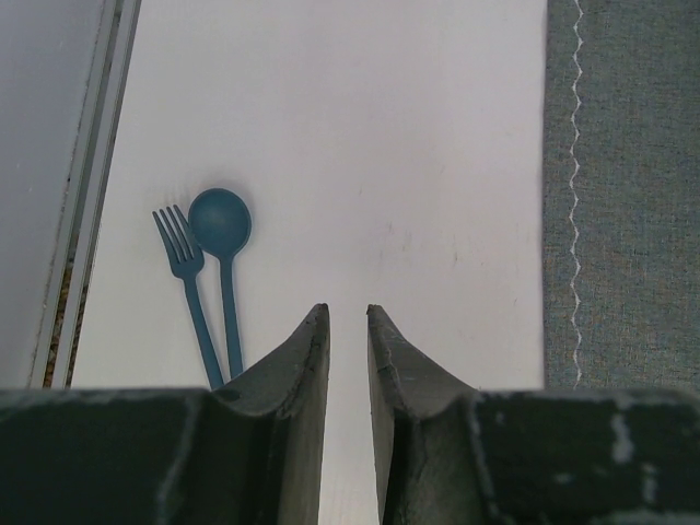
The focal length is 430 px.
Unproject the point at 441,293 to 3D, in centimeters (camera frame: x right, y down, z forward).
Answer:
(5.8, 2.0, 27.9)

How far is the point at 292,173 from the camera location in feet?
0.97

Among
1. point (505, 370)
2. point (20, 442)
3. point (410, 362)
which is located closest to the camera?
point (20, 442)

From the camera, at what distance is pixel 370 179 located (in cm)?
29.3

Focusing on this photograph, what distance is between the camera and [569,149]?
0.29 meters

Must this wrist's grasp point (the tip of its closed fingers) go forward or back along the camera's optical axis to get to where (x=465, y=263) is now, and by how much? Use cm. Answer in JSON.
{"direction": "forward", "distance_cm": 13.1}

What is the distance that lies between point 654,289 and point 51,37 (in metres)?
0.47

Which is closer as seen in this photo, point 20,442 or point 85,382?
point 20,442

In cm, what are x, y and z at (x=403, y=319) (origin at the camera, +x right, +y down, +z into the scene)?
(3.2, 3.7, 27.8)

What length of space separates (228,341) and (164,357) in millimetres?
46

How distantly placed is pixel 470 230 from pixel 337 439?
0.16 metres

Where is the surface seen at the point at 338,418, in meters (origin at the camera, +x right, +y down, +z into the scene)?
(-0.009, 0.099, 0.272)

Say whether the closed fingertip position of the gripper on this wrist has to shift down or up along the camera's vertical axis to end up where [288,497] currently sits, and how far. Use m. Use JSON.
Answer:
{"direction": "down", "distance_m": 0.018}

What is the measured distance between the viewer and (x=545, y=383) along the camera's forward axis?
10.47 inches

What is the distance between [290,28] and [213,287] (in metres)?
0.20

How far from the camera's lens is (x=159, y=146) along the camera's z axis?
30.7 cm

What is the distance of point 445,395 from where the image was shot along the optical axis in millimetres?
74

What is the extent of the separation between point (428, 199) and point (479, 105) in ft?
0.25

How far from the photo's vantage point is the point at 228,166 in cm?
30.1

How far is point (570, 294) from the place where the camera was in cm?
27.3

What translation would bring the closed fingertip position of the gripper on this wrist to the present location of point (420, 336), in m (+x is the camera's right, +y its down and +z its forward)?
(0.046, 0.029, 0.126)

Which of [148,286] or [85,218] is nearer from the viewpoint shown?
[148,286]

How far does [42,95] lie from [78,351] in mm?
199

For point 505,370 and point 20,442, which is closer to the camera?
point 20,442

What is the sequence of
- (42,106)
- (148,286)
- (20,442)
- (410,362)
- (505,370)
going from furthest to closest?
(42,106) > (148,286) > (505,370) > (410,362) > (20,442)

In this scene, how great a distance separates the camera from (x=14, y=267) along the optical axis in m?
0.31

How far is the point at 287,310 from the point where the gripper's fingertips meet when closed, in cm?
14.1
